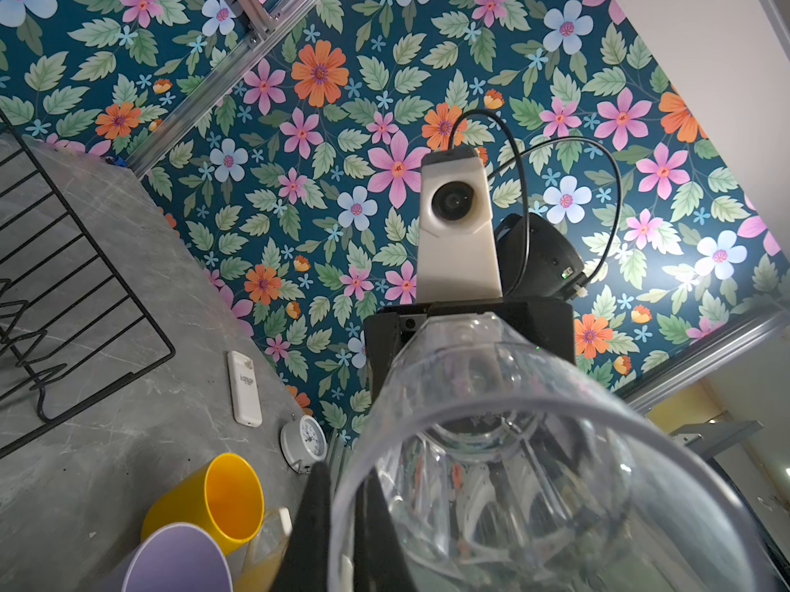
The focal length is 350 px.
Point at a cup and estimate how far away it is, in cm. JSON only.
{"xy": [229, 515], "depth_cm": 37.4}
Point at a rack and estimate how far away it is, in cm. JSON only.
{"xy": [7, 268], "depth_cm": 39.7}
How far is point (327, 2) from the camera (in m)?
0.71
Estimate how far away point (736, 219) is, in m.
0.66
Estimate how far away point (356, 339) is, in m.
0.80
